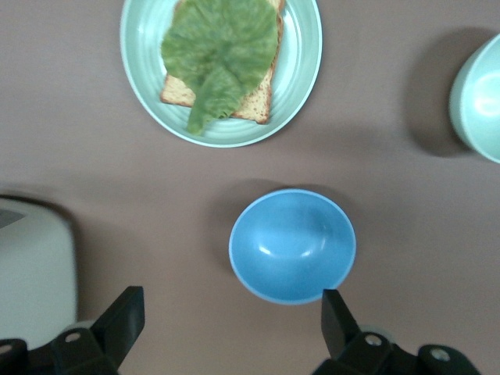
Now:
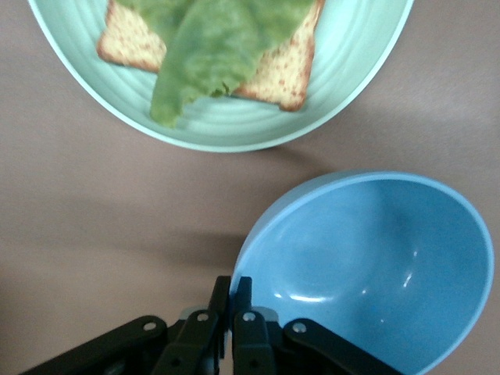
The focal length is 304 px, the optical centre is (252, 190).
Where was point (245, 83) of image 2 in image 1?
[236, 111]
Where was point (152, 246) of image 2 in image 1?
[187, 206]
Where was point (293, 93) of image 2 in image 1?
[261, 114]
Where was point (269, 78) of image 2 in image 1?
[248, 107]
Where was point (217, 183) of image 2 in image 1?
[224, 166]
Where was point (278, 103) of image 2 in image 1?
[254, 120]
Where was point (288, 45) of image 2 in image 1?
[257, 90]
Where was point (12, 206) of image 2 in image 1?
[107, 184]
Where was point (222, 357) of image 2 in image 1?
on the gripper
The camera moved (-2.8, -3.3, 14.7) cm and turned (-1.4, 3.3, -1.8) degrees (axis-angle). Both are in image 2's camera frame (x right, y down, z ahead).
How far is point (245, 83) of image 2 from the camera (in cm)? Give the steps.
Match in image 1: (236, 111)
Lens distortion: small
With the camera's turn undone = (236, 111) rotated by (1.4, -3.3, 1.8) degrees = (221, 102)
Shift in x = 221 - 245 = -24 px
Pixels from centre = 221 - 252 = -31 px
Depth = (focal length * move right - pixels from centre * move ahead) / shift = (304 * (-2.8) - (-31) * 14.7) / (-24) = (-851.2 - (-455.7)) / (-24) = -395.5 / (-24) = 16.5 cm
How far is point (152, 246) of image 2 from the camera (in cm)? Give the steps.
Match in image 1: (187, 206)
Lens distortion: small
With the camera's turn undone = (187, 206) rotated by (1.4, -3.3, 1.8) degrees = (168, 196)
Shift in y = 196 - 246 = -50 px
Pixels from centre = 196 - 190 = 6 px
Depth = (focal length * move down - pixels from centre * move ahead) / shift = (304 * (-3.3) - 6 * 14.7) / (-50) = (-1003.2 - 88.2) / (-50) = -1091.4 / (-50) = 21.8 cm
